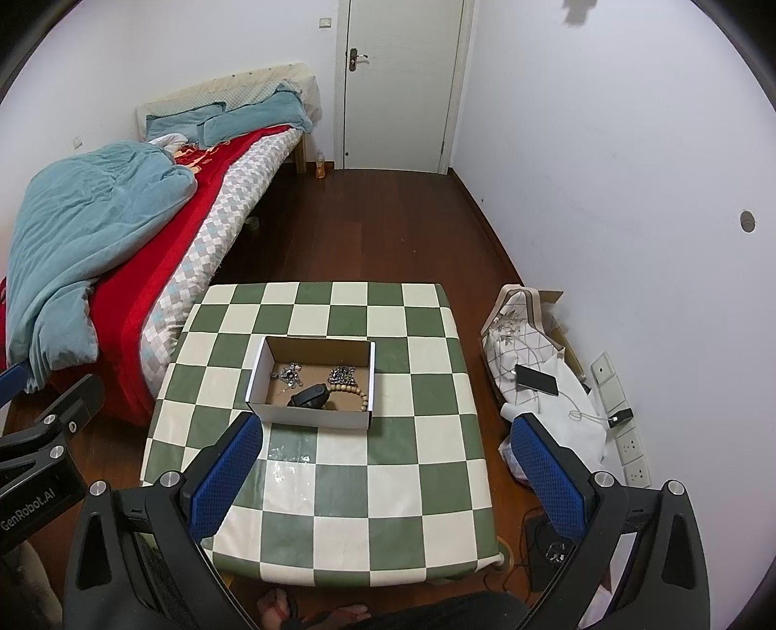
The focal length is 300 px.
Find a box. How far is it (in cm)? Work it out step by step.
Pixel: (316, 355)
Opposite edges: (308, 426), (314, 338)
Span in pixels = sqrt((314 - 308)**2 + (426 - 338)**2) = 88 px
Actual span ~ 13.5 cm
Distance from the camera = focal length * actual span / span in pixels = 300 * 13.5 / 88 = 46.0 cm
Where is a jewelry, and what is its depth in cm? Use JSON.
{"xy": [343, 388], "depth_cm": 46.9}
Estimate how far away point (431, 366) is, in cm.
51.7
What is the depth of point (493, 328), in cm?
87.9
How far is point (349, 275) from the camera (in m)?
1.31
